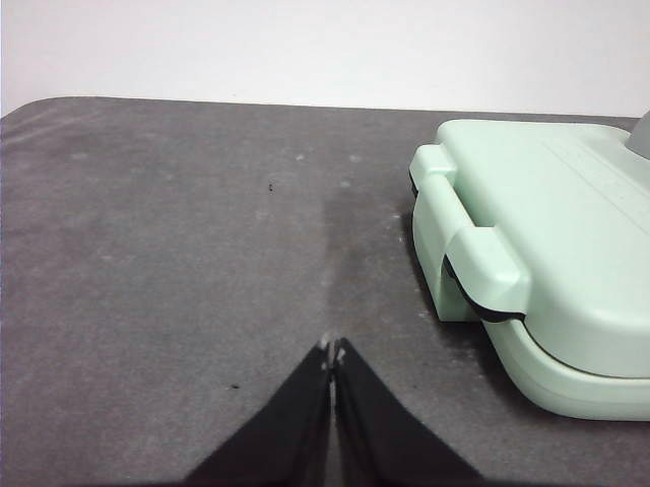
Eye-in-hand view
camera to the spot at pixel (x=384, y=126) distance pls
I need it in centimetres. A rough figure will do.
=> 63 cm.
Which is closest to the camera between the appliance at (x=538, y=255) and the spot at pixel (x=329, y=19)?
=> The appliance at (x=538, y=255).
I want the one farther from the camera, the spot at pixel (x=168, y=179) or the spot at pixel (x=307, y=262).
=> The spot at pixel (x=168, y=179).
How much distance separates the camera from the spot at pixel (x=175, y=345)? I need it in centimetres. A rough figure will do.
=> 28 cm.
